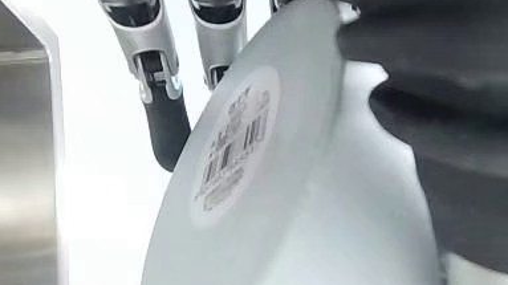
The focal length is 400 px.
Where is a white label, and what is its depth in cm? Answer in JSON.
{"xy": [239, 141], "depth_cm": 10.5}
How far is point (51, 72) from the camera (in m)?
0.342
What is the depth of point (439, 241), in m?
0.073
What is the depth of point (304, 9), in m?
0.099
